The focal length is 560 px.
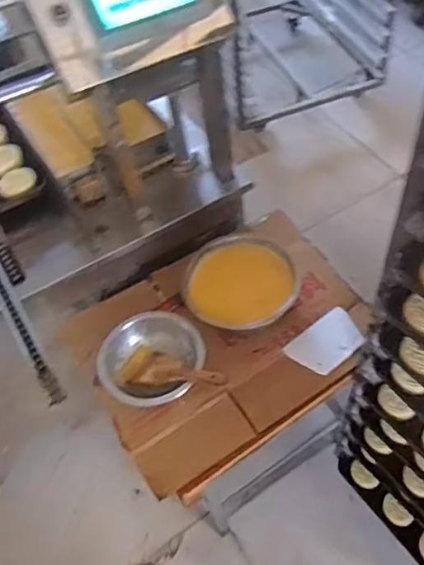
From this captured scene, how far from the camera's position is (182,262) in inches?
47.62

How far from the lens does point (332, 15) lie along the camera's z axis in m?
2.570

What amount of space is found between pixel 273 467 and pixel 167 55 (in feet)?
3.299

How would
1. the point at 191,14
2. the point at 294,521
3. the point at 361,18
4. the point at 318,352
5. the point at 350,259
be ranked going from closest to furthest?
the point at 191,14 < the point at 318,352 < the point at 294,521 < the point at 350,259 < the point at 361,18

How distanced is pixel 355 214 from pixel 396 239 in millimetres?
1297

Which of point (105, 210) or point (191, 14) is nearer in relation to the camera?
point (191, 14)

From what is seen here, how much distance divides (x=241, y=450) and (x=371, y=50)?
183.9cm

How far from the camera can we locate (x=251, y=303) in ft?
3.688

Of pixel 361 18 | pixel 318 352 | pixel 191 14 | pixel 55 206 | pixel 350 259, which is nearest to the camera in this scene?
pixel 191 14

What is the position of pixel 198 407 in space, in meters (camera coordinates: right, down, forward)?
(-0.021, 0.226, 1.047)

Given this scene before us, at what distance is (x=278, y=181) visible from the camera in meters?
2.064

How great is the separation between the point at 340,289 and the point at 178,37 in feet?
1.930

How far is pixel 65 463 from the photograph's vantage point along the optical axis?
1545 millimetres

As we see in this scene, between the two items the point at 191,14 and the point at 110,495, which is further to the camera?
the point at 110,495

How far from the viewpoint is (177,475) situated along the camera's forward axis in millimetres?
1000

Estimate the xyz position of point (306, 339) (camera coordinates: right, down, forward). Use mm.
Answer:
(187, 111, 1101)

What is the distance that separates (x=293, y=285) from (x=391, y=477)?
44.7 cm

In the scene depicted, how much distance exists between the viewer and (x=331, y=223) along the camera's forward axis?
6.273 feet

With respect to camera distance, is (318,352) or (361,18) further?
(361,18)

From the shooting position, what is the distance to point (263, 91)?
84.63 inches

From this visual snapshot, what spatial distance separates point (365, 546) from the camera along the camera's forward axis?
4.419 ft

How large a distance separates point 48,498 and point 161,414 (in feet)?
2.136

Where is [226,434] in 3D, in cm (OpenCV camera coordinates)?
(2.9, 26.9, 102.3)
